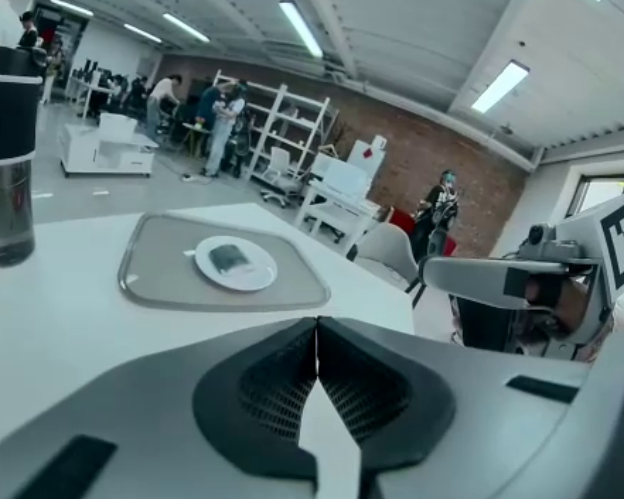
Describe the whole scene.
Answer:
A gripper with dark, textured fingers is over a white table, where a gray tray holds a white plate with a small dark item on it. A dark container stands at the left edge, and another robotic or hand-held device is at the right. Behind the table is a large workshop-like room with a brick wall, white shelves, desks, chairs and several people.
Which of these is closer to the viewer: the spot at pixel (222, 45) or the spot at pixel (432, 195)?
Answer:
The spot at pixel (432, 195).
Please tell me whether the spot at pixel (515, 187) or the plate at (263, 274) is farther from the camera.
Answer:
The spot at pixel (515, 187).
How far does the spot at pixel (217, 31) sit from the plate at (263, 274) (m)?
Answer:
5.69 m.
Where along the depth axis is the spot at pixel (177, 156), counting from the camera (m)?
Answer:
3.28 m.
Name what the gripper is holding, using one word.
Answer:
Nothing
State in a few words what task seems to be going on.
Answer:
Possibly handling the item on the plate
